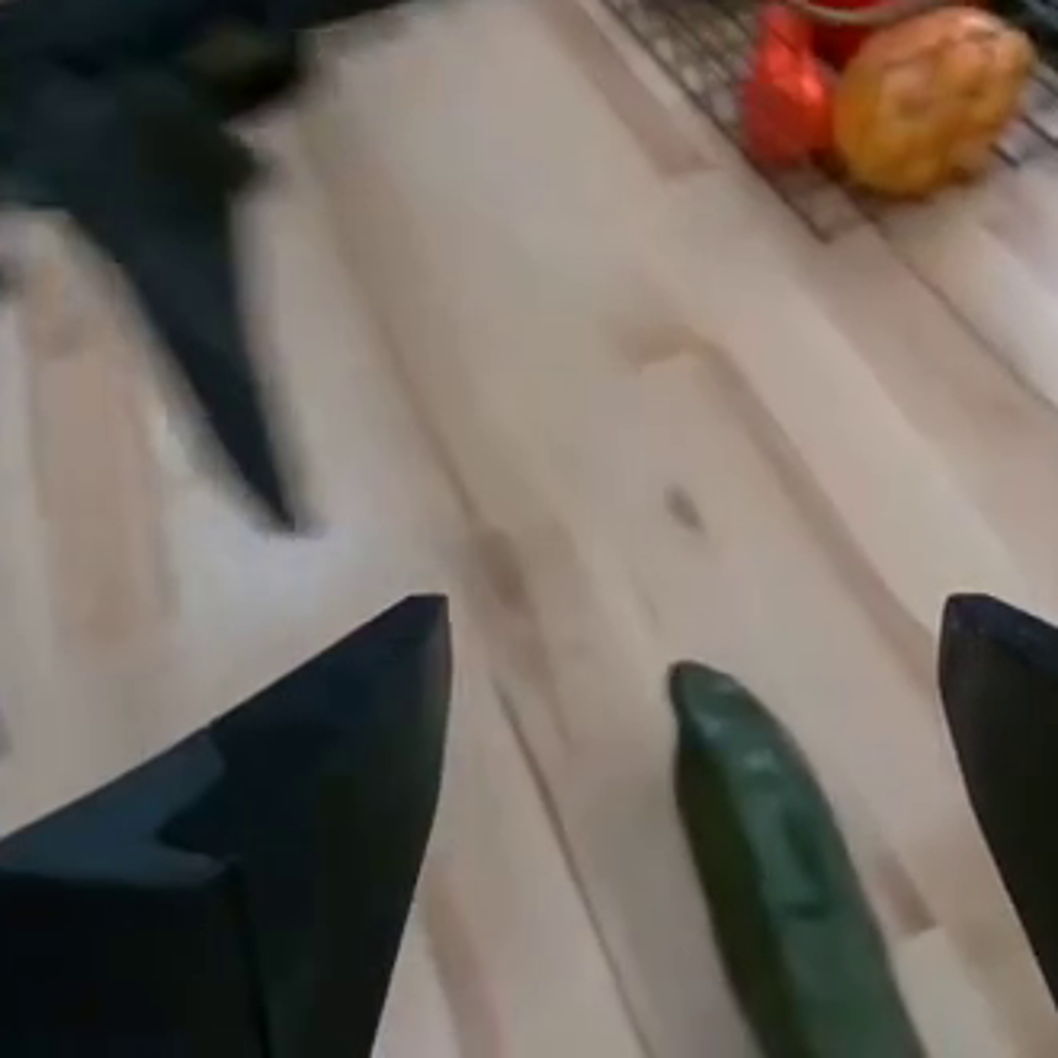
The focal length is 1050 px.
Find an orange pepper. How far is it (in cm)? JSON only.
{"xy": [790, 91], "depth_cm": 44.8}
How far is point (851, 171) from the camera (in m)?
0.468
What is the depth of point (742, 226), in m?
0.457
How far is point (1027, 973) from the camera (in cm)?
27.8
